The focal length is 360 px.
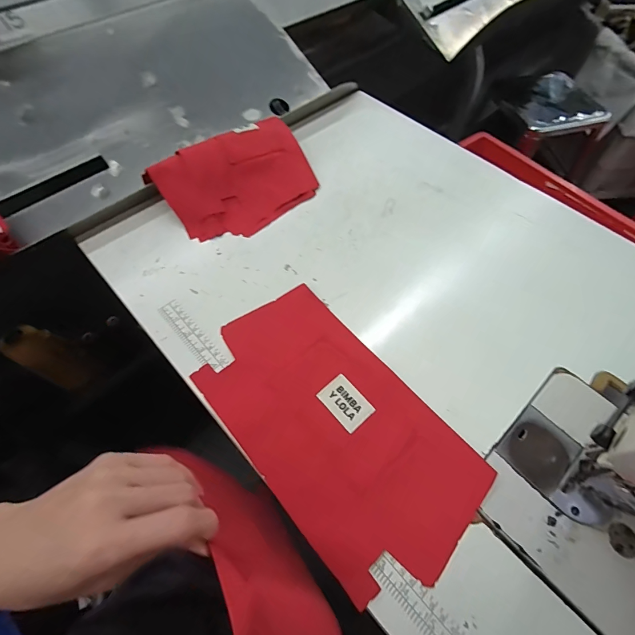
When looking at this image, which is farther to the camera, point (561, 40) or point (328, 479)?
point (561, 40)

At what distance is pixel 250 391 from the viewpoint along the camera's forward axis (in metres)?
0.35

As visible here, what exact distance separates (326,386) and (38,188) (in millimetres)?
546

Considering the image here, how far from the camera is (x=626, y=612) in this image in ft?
0.89

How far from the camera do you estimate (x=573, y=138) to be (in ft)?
4.45

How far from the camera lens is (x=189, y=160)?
1.507ft

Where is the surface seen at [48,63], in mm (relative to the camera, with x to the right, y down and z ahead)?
(-441, -418, 583)

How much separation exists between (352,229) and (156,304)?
0.26 metres

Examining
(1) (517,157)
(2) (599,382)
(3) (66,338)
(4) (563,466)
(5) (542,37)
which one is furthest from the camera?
(5) (542,37)

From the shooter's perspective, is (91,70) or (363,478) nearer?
(363,478)

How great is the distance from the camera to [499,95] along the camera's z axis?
4.286 ft

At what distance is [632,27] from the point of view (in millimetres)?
1349

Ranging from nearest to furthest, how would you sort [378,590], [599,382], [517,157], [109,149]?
1. [378,590]
2. [599,382]
3. [109,149]
4. [517,157]

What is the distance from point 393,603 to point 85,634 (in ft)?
0.94

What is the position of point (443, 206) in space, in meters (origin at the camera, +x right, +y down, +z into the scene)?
(0.176, -0.155, 0.496)

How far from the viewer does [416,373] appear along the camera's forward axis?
375mm

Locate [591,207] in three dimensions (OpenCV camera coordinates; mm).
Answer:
(742, -297, 960)

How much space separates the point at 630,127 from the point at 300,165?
4.935 feet

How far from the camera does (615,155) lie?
1.42 meters

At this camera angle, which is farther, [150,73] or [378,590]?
[150,73]

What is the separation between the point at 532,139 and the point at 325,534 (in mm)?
1267

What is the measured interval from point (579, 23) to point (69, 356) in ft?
7.90

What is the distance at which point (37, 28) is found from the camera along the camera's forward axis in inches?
23.71
